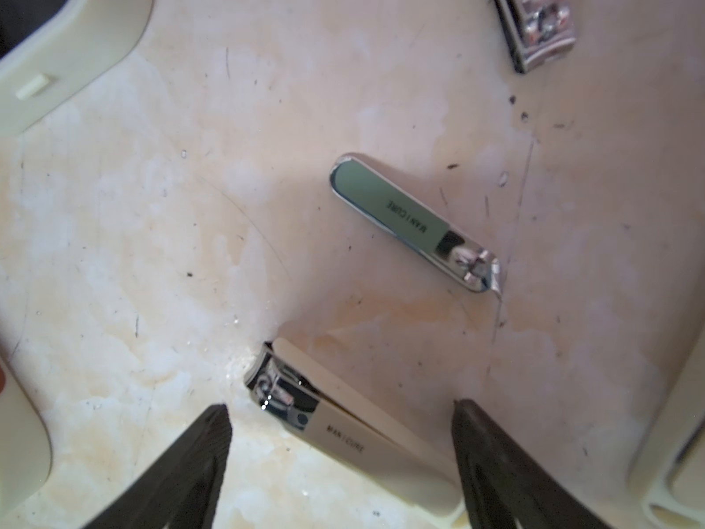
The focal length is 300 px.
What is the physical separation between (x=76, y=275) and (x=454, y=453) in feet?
0.519

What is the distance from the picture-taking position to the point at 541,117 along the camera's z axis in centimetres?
9.0

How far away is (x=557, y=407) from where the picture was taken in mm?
100

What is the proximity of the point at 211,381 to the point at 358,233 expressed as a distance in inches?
3.14

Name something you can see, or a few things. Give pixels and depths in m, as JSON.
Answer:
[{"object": "green-handled clipper", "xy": [410, 224], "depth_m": 0.092}, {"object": "cream-handled clipper", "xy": [351, 440], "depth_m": 0.109}]

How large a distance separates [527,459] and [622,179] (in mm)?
77

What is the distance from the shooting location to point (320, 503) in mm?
115

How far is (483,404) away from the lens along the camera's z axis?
4.04 inches

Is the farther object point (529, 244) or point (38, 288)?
point (38, 288)

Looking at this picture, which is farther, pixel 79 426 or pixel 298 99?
pixel 79 426

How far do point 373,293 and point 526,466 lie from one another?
0.057m

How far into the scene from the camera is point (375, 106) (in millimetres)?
95

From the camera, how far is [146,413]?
0.120 meters

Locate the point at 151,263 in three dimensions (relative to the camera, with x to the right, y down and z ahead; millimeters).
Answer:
(-79, 0, 111)

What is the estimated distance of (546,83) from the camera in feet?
0.292

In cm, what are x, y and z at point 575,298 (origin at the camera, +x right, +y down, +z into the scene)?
(6.8, 1.0, 9.5)

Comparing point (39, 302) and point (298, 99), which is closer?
point (298, 99)

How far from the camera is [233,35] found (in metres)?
0.097
